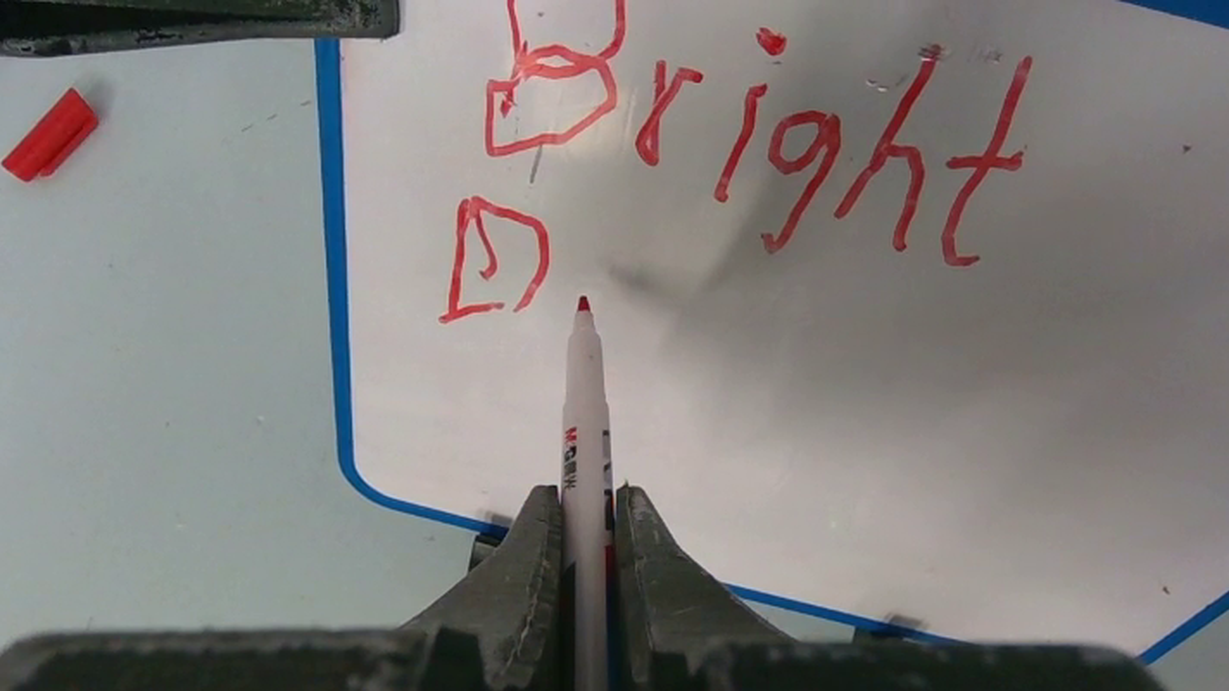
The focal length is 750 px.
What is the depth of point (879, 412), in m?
0.205
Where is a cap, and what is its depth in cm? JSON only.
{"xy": [49, 135], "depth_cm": 29.5}
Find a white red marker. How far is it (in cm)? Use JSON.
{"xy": [586, 415], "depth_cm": 14.9}
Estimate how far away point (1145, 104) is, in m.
0.145
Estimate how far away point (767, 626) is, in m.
0.081
